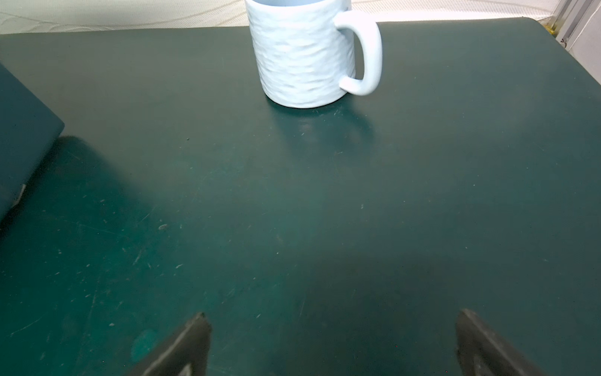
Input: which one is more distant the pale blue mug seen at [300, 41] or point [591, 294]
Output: the pale blue mug seen at [300, 41]
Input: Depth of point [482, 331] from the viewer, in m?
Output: roughly 0.076 metres
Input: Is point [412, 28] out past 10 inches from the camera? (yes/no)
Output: yes
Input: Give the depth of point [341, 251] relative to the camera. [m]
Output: roughly 0.177 metres
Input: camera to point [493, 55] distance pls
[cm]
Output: roughly 29.3 centimetres
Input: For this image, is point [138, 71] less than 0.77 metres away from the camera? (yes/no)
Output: yes
